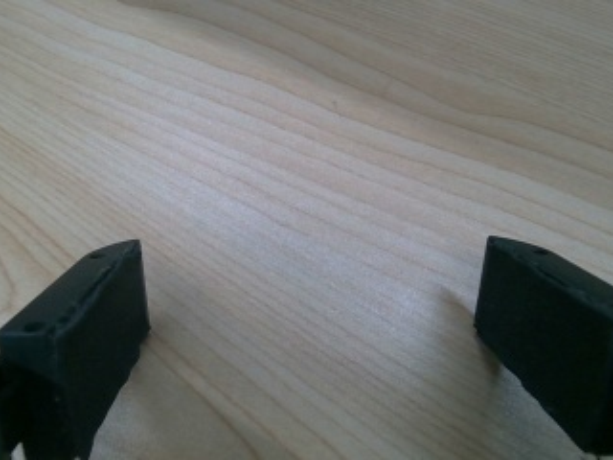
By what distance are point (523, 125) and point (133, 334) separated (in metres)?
0.132

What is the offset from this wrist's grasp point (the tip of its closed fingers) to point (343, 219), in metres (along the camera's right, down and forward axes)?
(0.010, -0.009, 0.006)

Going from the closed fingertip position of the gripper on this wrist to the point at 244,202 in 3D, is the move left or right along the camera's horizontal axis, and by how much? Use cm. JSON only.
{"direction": "left", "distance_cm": 1.9}

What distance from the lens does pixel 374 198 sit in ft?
0.403

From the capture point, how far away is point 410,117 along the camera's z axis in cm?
13.9

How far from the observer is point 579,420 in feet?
0.211

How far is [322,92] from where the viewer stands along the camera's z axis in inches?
5.59

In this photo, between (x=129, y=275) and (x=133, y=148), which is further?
(x=133, y=148)

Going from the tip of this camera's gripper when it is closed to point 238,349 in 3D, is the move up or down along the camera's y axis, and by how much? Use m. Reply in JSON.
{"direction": "down", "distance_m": 0.022}

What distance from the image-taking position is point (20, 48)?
14.5cm

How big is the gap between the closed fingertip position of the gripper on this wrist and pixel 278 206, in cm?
1.7

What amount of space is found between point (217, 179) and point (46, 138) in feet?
0.189

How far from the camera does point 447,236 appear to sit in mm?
118

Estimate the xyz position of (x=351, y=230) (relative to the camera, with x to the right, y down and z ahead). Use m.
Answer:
(0.012, 0.000, 0.117)

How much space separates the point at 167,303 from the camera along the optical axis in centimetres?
10.4

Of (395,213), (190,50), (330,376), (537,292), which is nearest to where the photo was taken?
(537,292)

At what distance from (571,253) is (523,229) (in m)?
0.013

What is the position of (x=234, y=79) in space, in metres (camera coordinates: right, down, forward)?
(-0.025, -0.052, 0.143)

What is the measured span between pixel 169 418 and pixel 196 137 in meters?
0.082

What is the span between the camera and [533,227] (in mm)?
121

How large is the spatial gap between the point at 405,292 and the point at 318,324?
2.4cm

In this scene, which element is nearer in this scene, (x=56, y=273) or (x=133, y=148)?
(x=56, y=273)

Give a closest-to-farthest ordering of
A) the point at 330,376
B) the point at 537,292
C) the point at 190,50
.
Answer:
the point at 537,292
the point at 330,376
the point at 190,50

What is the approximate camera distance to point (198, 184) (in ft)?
0.399

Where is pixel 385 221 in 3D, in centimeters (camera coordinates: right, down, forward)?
(2.2, -0.2, 11.9)

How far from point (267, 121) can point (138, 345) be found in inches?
3.08
